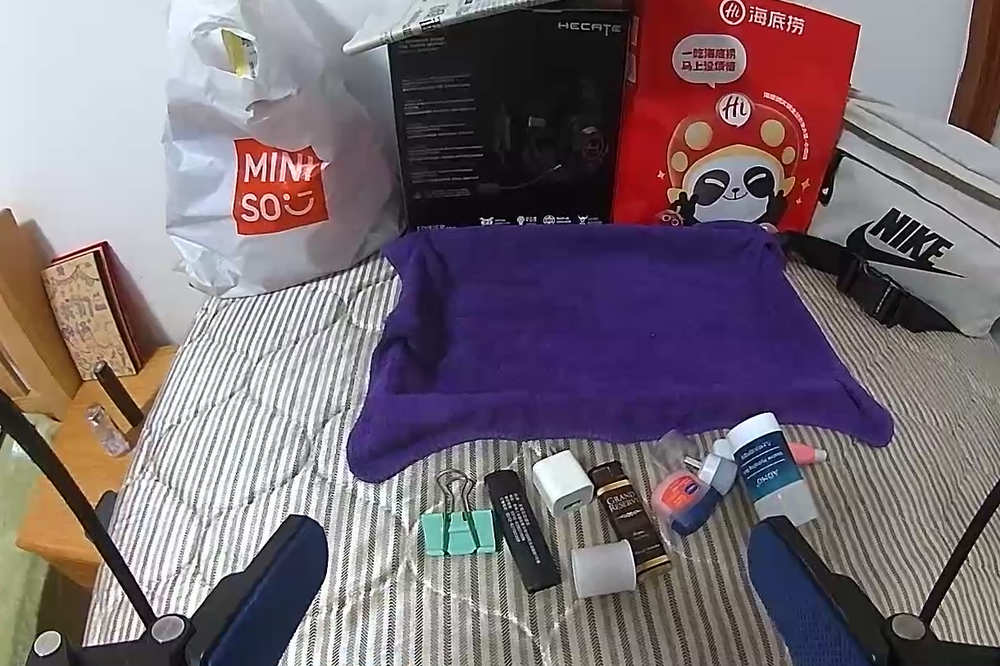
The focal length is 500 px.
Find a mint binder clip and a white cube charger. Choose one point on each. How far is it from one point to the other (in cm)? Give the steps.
Mint binder clip: at (460, 528), depth ≈ 27.9 cm
White cube charger: at (562, 483), depth ≈ 28.9 cm
Gap across the image ≈ 6.4 cm
Depth gap = 28.9 − 27.9 = 1.0 cm
Total distance = √(gap across the image² + depth gap²) = √(6.4² + 1.0²) = 6.5 cm
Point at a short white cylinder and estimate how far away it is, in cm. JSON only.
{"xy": [602, 569], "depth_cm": 24.9}
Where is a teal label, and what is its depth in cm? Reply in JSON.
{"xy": [770, 468], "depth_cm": 27.8}
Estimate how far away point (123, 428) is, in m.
0.513
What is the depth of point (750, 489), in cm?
28.8
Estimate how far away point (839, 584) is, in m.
0.077
